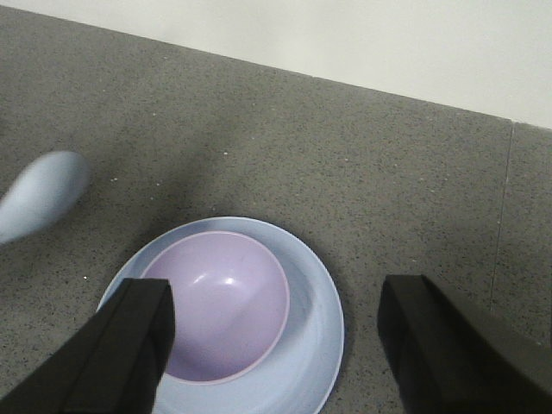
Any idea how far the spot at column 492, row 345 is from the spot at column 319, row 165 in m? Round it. Approx. 0.46 metres.
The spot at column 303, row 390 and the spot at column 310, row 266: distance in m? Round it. Approx. 0.11 metres.
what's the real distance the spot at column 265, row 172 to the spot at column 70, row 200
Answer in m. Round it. Approx. 0.22 metres.
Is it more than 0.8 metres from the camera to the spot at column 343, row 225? Nope.
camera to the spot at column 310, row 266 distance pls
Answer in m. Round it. Approx. 0.42 metres.
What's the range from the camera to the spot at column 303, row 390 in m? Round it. Approx. 0.36 metres.
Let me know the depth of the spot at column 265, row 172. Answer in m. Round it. Approx. 0.52 metres.
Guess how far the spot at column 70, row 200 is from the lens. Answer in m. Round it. Approx. 0.38 metres.
